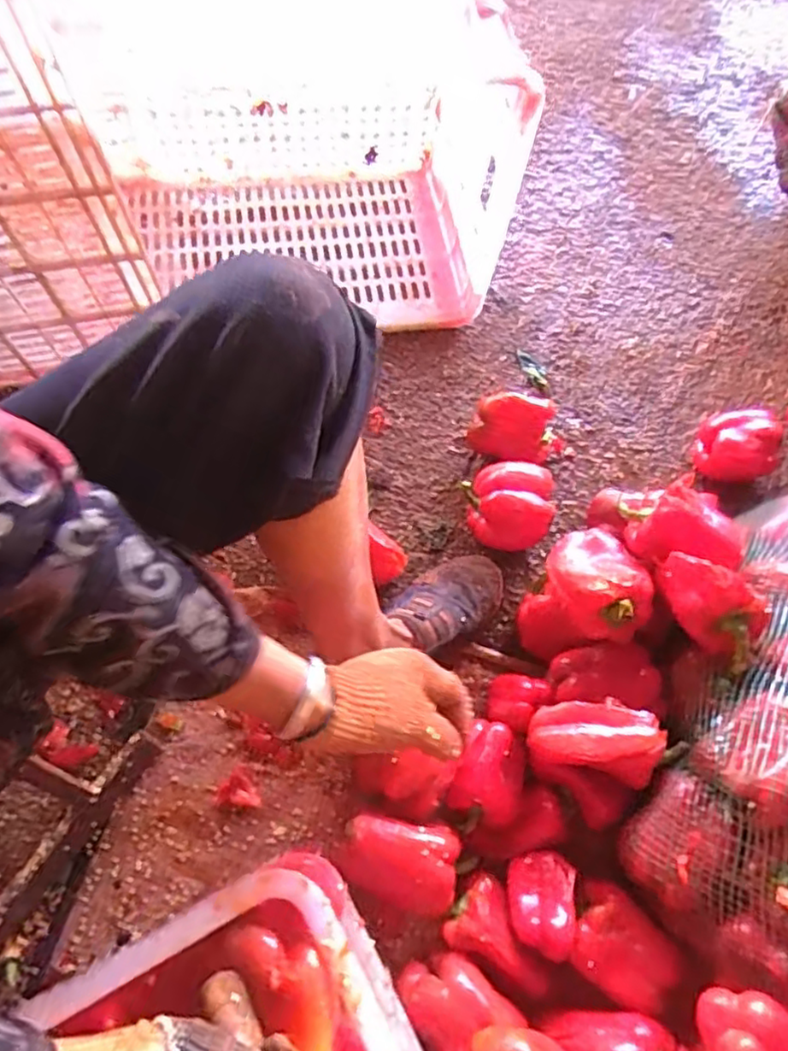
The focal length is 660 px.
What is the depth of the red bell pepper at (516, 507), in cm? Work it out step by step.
Endpoints: (511, 461), (511, 552)
Actual span ≈ 10.7 cm
Span in the image = 552 − 461 = 91 px
Depth = focal length × actual span ÷ span in the image = 660 × 10.7 ÷ 91 = 77.6 cm
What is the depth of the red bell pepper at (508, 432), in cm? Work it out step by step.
Endpoints: (465, 441), (562, 441)
Actual span ≈ 11.9 cm
Span in the image = 562 − 465 = 97 px
Depth = focal length × actual span ÷ span in the image = 660 × 11.9 ÷ 97 = 81.0 cm
